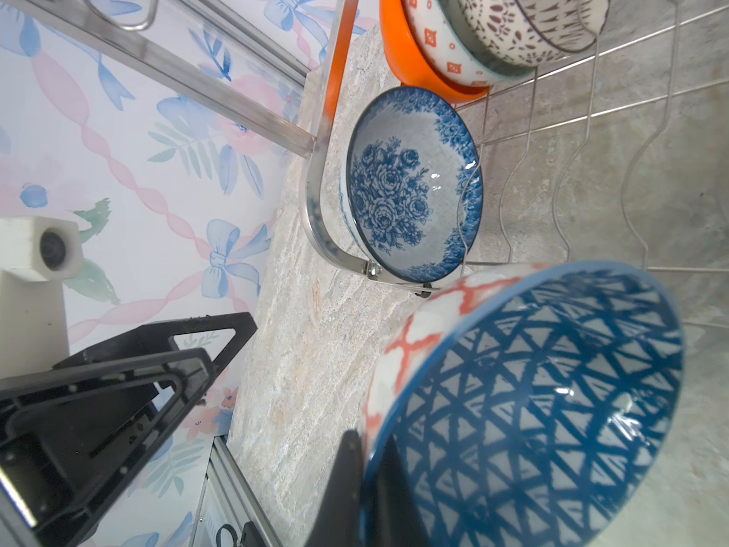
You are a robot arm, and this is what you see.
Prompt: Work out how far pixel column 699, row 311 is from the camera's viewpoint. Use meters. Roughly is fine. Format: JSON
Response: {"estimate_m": 0.17}

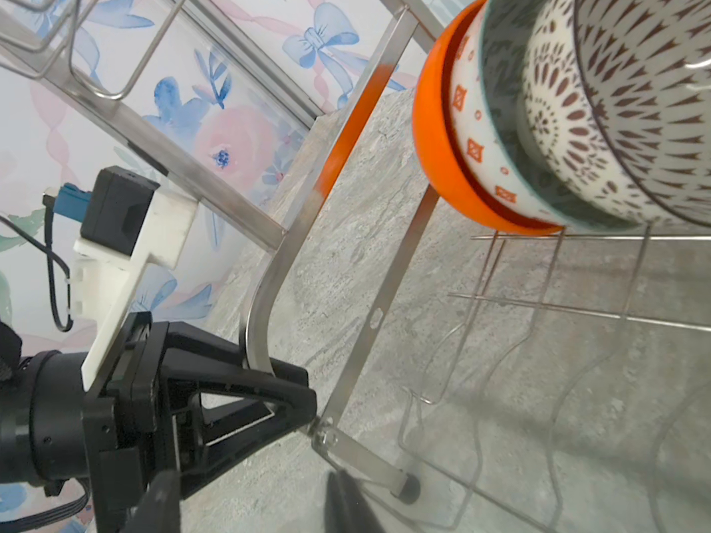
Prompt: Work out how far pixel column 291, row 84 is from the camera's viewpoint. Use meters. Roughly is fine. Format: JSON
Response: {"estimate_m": 0.68}

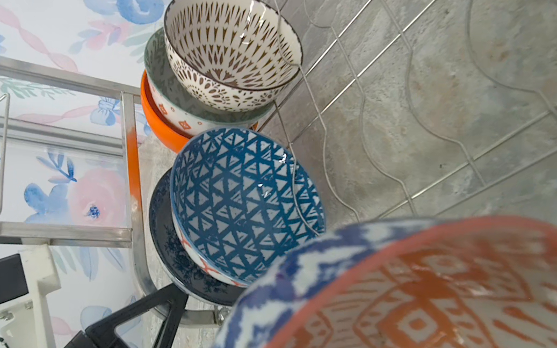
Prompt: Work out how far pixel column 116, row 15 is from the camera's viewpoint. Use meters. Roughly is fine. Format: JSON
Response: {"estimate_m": 0.47}

